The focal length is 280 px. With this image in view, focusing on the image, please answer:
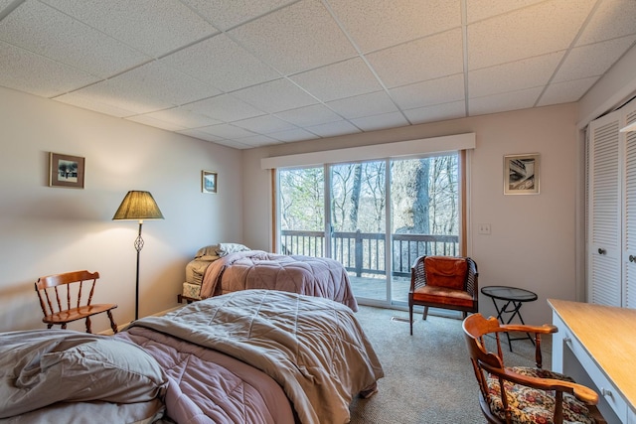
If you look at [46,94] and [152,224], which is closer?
[46,94]

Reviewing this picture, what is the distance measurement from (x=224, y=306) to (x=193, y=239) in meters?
2.53

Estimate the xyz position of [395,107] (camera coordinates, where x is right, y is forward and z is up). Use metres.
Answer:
(0.83, 3.08, 1.13)

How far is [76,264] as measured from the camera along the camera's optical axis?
9.53ft

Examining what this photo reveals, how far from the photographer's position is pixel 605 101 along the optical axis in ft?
7.54

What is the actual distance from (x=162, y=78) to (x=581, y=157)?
4018mm

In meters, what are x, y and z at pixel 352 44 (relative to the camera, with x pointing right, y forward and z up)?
(0.23, 1.88, 1.11)

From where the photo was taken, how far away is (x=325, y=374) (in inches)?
56.2

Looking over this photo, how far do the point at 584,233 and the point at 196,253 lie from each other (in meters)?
4.62

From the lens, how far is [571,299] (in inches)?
117

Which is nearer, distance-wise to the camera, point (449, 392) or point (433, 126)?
point (449, 392)

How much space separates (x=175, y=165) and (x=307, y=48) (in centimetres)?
277

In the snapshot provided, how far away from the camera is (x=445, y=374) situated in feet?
7.57

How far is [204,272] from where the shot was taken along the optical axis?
367 centimetres

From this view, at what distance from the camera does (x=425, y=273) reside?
11.3ft

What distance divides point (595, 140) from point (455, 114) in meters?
1.27

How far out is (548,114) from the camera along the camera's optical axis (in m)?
3.04

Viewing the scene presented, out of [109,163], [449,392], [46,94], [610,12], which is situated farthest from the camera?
[109,163]

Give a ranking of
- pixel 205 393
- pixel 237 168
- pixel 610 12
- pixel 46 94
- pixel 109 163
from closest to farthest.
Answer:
pixel 205 393 → pixel 610 12 → pixel 46 94 → pixel 109 163 → pixel 237 168

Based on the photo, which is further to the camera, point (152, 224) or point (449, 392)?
point (152, 224)

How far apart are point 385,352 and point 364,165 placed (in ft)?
8.15

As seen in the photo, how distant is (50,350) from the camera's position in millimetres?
985

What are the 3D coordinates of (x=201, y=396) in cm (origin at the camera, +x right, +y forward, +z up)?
(-43, 105, -68)
